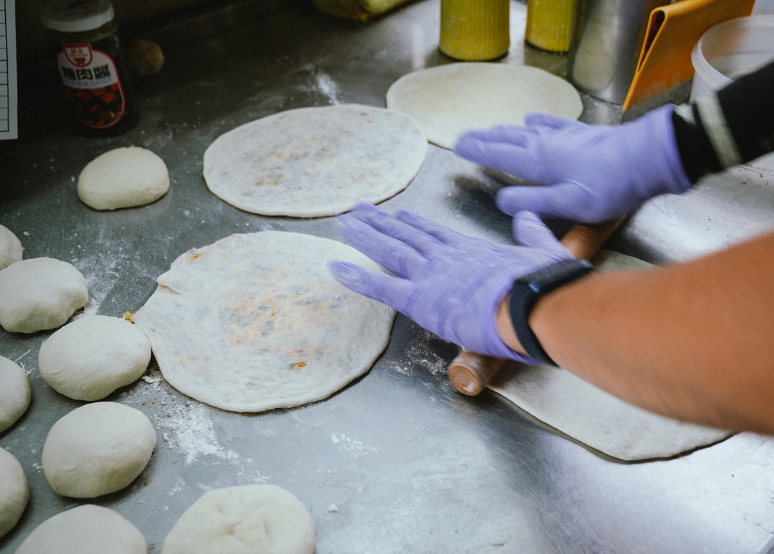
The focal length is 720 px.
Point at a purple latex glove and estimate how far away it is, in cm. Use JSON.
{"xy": [444, 273], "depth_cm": 55.7}
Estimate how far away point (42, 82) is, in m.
0.881
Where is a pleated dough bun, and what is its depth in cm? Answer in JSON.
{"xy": [123, 178], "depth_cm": 72.3}
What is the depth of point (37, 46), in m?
0.879
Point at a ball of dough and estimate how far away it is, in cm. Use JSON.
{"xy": [97, 449], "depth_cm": 49.6}
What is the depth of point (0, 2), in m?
0.643
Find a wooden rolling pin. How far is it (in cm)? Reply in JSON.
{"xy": [486, 366], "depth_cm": 54.4}
